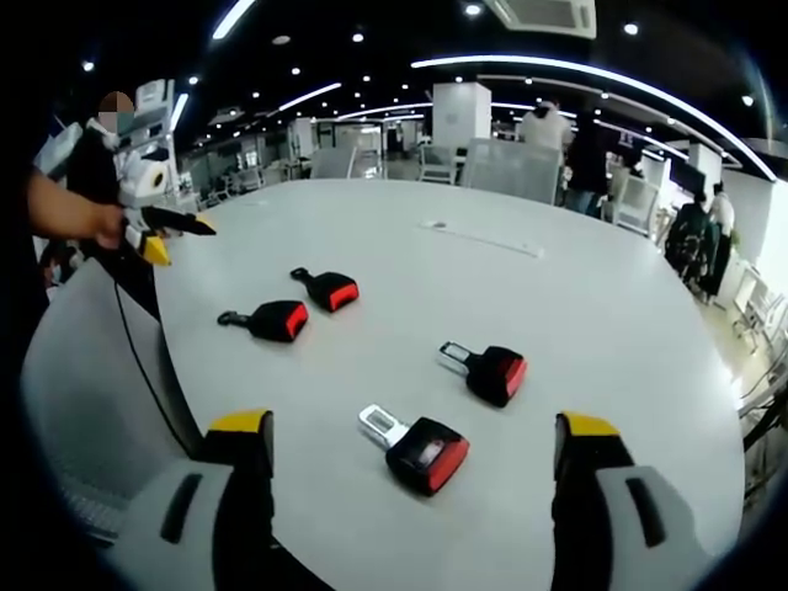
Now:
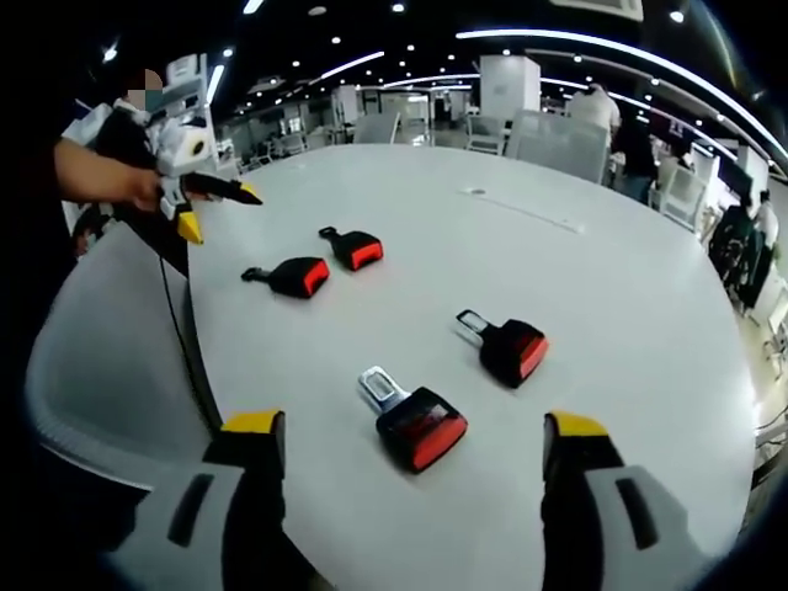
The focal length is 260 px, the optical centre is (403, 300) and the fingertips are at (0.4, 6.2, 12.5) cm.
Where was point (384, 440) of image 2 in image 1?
[394, 470]
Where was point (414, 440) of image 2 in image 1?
[424, 466]
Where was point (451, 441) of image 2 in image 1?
[457, 462]
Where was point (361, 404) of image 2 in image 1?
[365, 441]
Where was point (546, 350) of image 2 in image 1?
[525, 370]
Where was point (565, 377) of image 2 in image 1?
[545, 393]
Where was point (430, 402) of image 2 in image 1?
[432, 429]
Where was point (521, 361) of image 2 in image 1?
[507, 382]
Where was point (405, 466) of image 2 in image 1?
[418, 490]
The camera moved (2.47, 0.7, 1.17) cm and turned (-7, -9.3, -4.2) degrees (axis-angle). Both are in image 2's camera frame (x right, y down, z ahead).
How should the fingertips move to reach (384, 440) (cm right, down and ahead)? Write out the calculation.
In image 1: (394, 470)
Lens distortion: noticeable, but triangulation still works here
Without the rotation = (394, 470) rotated by (7, 9.3, 4.2) degrees = (425, 429)
Shift in x = 425 - 384 = 41 px
Pixels from centre = 425 - 403 = 22 px
Depth = (focal length * move right - pixels from centre * move ahead) / shift = (260 * 2.47 - 22 * 1.17) / 41 = (642.2 - 25.74) / 41 = 616.46 / 41 = 15.0 cm
Right of the camera ~ -1.2 cm
Down from the camera ~ 9.0 cm
From the fingertips = (right, down, depth) - fingertips = (-1.2, 9.0, 15.0) - (0.4, 6.2, 12.5) = (-1.6, 2.8, 2.5) cm
Between the fingers? no
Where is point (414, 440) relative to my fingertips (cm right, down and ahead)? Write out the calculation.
In image 1: (424, 466)
Lens distortion: noticeable, but triangulation still works here
Without the rotation = (424, 466) rotated by (7, 9.3, 4.2) degrees = (454, 430)
Shift in x = 454 - 414 = 40 px
Pixels from centre = 454 - 403 = 51 px
Depth = (focal length * move right - pixels from centre * move ahead) / shift = (260 * 2.47 - 51 * 1.17) / 40 = (642.2 - 59.67) / 40 = 582.53 / 40 = 14.6 cm
Right of the camera ~ 0.7 cm
Down from the camera ~ 8.8 cm
From the fingertips = (right, down, depth) - fingertips = (0.7, 8.8, 14.6) - (0.4, 6.2, 12.5) = (0.3, 2.6, 2.1) cm
Between the fingers? no
